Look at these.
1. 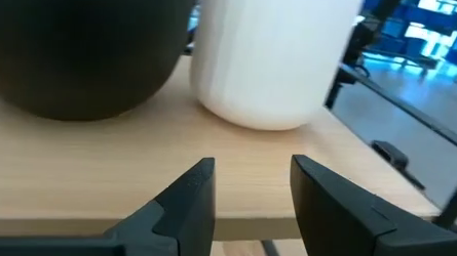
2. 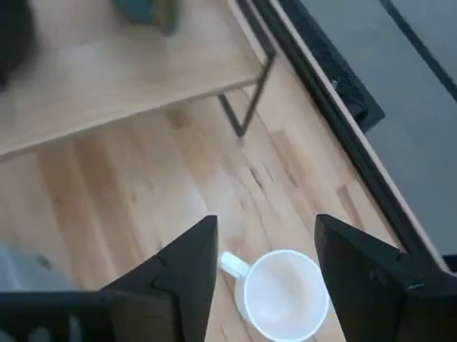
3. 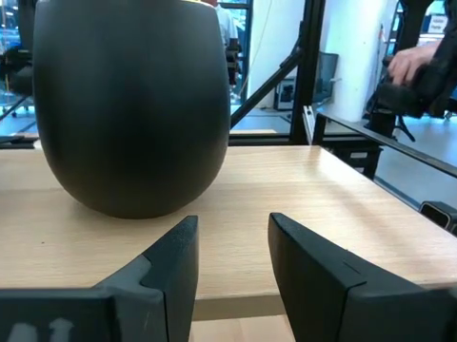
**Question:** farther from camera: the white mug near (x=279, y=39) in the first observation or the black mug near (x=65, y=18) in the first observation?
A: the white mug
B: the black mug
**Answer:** A

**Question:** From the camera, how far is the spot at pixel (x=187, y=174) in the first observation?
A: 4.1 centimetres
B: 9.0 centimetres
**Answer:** B

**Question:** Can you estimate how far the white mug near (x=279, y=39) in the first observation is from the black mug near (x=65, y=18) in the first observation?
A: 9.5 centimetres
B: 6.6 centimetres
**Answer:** A

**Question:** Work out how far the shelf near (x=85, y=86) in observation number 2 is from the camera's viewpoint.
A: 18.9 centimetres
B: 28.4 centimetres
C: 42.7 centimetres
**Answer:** B

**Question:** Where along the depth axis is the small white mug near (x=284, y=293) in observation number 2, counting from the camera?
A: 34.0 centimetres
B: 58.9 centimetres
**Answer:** A

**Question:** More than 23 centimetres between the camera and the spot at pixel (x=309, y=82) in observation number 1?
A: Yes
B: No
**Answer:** B

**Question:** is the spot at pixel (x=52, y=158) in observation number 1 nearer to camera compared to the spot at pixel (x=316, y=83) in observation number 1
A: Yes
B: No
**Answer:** A

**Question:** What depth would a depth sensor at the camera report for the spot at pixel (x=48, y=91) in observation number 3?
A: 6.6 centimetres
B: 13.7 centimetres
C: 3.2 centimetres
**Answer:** B

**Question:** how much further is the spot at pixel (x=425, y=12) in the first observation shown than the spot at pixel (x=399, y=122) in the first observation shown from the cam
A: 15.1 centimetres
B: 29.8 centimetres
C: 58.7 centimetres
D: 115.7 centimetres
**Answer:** D

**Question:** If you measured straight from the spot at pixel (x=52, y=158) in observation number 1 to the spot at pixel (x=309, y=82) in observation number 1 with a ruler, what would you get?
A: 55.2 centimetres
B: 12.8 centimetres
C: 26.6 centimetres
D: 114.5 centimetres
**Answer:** B

